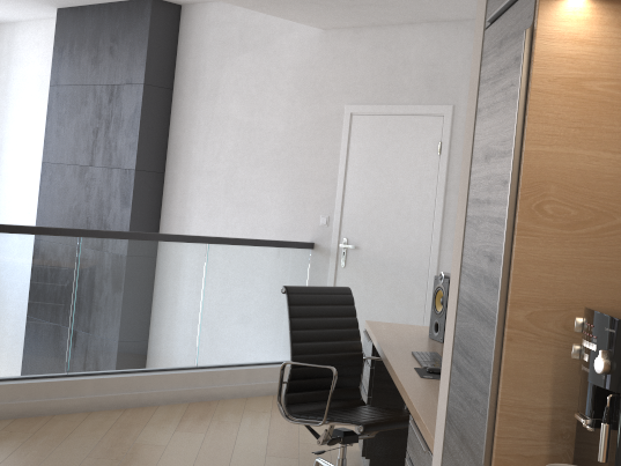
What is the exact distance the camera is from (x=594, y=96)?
2.11m

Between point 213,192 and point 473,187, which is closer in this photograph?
point 473,187

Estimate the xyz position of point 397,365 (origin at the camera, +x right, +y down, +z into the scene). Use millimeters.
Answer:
(362, 554, 4301)

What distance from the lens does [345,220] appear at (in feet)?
24.4

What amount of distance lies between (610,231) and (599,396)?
40 cm

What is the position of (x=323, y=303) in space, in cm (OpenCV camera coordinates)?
(6, 34, 495)

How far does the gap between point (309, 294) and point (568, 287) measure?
2829 millimetres

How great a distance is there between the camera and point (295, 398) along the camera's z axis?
477 centimetres

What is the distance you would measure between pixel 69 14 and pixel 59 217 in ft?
6.26

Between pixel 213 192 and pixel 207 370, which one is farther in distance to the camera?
pixel 213 192

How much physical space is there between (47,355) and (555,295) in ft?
14.9

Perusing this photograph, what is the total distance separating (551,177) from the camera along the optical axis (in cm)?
212

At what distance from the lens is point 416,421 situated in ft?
11.0

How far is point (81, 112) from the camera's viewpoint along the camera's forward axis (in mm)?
9323

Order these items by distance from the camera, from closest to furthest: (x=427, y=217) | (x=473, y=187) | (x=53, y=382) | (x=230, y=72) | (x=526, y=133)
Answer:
(x=526, y=133)
(x=473, y=187)
(x=53, y=382)
(x=427, y=217)
(x=230, y=72)

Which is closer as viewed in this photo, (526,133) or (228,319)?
(526,133)

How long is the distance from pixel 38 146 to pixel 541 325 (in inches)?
353

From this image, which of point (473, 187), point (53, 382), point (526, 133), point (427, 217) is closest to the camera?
point (526, 133)

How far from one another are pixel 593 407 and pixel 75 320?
15.7ft

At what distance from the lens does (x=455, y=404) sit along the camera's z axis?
2.66m

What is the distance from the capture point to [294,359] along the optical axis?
4734 millimetres

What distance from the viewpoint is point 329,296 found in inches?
196

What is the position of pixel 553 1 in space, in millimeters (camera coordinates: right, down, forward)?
(503, -479, 2108)
